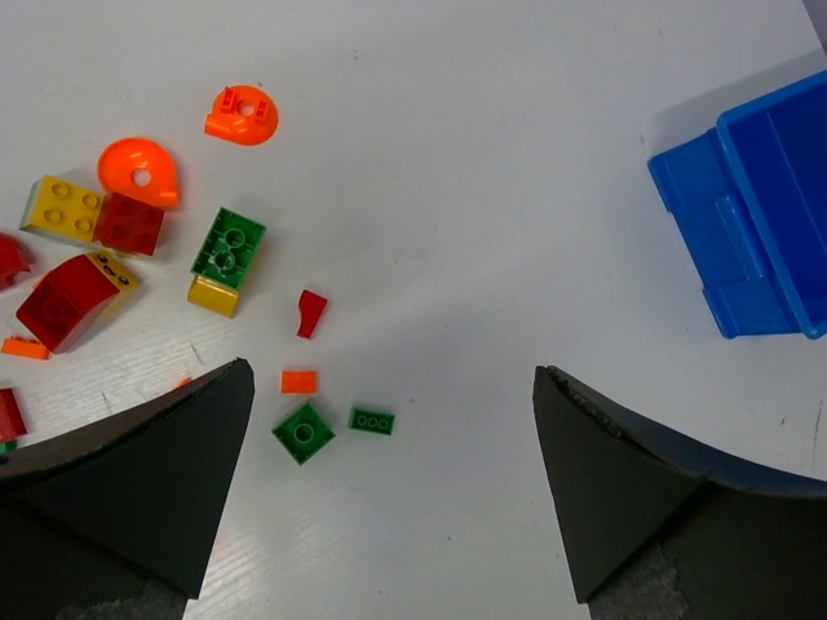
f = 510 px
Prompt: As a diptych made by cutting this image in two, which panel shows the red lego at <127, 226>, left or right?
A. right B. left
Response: B

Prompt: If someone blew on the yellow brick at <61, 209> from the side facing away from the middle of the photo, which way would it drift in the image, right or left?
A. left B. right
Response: B

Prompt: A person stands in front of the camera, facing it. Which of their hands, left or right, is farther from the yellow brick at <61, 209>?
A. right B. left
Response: B

